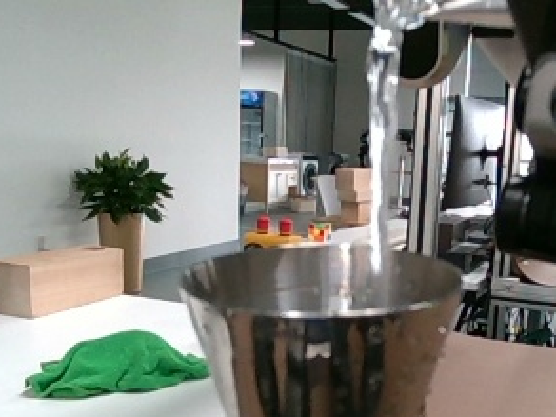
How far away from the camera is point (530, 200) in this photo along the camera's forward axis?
176 millimetres

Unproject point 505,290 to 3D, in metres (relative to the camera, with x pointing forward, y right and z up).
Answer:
(1.741, 0.554, -0.197)

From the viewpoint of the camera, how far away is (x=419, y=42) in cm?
21.8

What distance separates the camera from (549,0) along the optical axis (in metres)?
0.150

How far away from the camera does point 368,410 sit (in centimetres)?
10.2

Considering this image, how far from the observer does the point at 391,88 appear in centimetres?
19.3

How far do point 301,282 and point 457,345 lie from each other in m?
1.070

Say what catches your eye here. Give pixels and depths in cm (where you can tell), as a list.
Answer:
- green cloth (124, 368): 94.4 cm
- potted plant (124, 204)

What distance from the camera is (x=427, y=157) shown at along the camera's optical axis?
1180 mm

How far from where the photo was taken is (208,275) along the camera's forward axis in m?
0.125

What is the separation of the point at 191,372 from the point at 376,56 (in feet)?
2.760

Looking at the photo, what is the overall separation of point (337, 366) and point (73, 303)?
4.378 feet

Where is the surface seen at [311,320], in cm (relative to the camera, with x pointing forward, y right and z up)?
(9.8, 0.5, -1.5)

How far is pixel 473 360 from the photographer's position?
3.482 ft
